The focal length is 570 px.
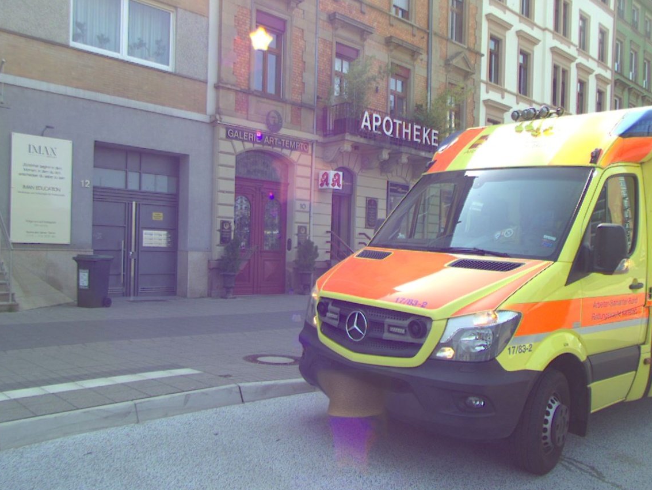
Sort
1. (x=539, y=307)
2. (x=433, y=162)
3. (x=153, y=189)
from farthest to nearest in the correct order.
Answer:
(x=153, y=189) → (x=433, y=162) → (x=539, y=307)

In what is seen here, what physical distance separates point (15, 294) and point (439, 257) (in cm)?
888

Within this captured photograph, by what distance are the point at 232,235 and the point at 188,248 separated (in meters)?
1.30

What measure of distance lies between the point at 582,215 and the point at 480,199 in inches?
74.5

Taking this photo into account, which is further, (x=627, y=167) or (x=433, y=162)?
(x=433, y=162)

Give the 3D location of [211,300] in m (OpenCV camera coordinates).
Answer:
(-2.79, 1.28, 13.71)

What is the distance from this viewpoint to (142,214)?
46.4ft

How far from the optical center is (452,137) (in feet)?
19.4

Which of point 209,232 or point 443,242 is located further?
point 209,232

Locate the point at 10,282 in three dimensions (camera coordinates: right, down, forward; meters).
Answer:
(-5.91, 0.67, 10.25)

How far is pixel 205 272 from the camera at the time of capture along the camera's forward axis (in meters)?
14.8

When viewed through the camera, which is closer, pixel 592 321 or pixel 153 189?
pixel 592 321

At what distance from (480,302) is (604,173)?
1.60 meters

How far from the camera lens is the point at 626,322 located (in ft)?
15.0

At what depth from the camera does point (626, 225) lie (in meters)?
4.04

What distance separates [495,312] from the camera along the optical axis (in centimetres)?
373

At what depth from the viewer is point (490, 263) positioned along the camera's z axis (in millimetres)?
3919

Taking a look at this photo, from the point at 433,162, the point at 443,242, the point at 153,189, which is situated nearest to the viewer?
the point at 443,242

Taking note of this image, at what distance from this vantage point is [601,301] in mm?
4286

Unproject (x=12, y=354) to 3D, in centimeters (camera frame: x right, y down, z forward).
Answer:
(-351, 117, 612)

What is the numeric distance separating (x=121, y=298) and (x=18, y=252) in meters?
2.54

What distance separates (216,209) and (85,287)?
448cm

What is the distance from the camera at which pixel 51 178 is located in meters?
12.0
